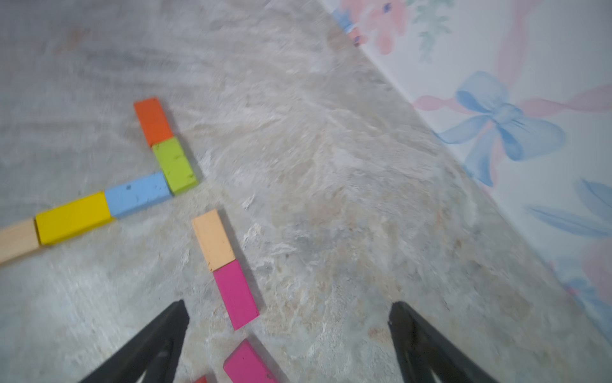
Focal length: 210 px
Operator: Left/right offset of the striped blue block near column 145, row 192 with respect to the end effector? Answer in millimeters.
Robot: 166 left
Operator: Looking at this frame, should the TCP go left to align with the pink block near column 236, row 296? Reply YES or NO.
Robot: YES.
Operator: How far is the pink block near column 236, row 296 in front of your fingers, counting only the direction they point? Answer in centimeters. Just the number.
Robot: 10
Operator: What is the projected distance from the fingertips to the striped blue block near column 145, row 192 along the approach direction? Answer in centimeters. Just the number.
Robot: 15
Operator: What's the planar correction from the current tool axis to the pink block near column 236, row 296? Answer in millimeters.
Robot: 61 left / 108 down
